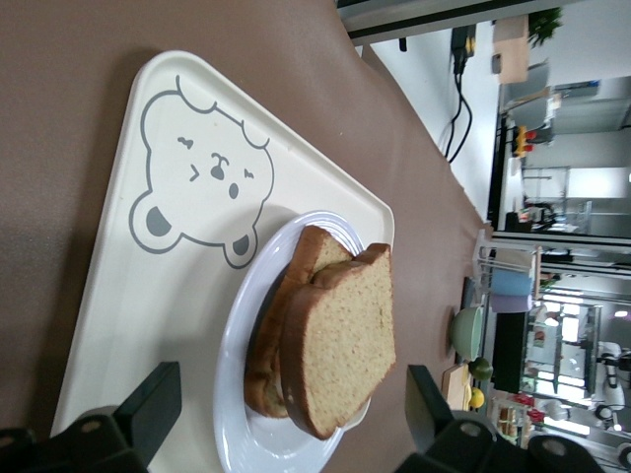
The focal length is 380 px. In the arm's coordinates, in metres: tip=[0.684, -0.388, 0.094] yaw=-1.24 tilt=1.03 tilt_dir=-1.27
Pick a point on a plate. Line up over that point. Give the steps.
Plate: at (254, 442)
Spot straight below the gripper: (151, 343)
Error right in the image ≈ 0.057 m
Error up in the image ≈ -0.088 m
Image right, in the arm's axes = (cos(yaw), sin(yaw)) = (cos(-1.24), sin(-1.24)) = (0.325, -0.946)
Image up, in the arm's axes = (-sin(yaw), cos(yaw)) = (0.946, 0.325)
Move = error right × image right + error up × image up = 0.057 × (0.325, -0.946) + (-0.088) × (0.946, 0.325) = (-0.065, -0.083) m
Target = tip + move = (0.684, -0.388) + (-0.065, -0.083) = (0.619, -0.471) m
Length of the move = √((-0.065)² + (-0.083)²) = 0.105 m
Lined up before moving (within 0.02 m)? 0.105 ≥ 0.02, so no
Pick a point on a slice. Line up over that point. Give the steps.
Slice: at (338, 355)
Spot straight below the gripper: (151, 343)
Error right in the image ≈ 0.093 m
Error up in the image ≈ -0.028 m
Image right, in the arm's axes = (cos(yaw), sin(yaw)) = (cos(-1.24), sin(-1.24)) = (0.325, -0.946)
Image up, in the arm's axes = (-sin(yaw), cos(yaw)) = (0.946, 0.325)
Move = error right × image right + error up × image up = 0.093 × (0.325, -0.946) + (-0.028) × (0.946, 0.325) = (0.004, -0.097) m
Target = tip + move = (0.684, -0.388) + (0.004, -0.097) = (0.688, -0.485) m
Length of the move = √(0.004² + (-0.097)²) = 0.097 m
Lined up before moving (within 0.02 m)? 0.097 ≥ 0.02, so no
